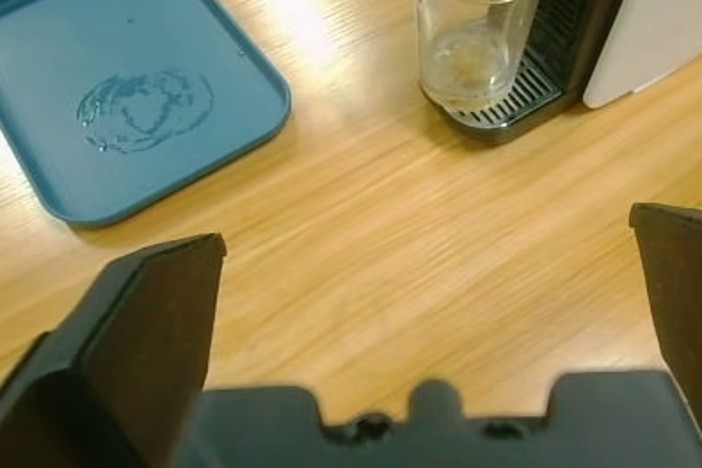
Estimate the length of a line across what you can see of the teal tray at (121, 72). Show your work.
True size ≈ 17.3 cm
Opposite edges: (4, 133), (227, 14)
Size in pixels = sqrt((227 - 4)^2 + (133 - 14)^2) = 253 px
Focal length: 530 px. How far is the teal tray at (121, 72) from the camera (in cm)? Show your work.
Depth = focal length * true size / size in pixels = 530 * 17.3 / 253 = 36.2 cm
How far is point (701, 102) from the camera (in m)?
0.39
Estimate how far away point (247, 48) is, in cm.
38.4
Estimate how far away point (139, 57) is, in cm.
38.3
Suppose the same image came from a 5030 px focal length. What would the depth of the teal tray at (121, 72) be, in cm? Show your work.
Depth = focal length * true size / size in pixels = 5030 * 17.3 / 253 = 343.9 cm
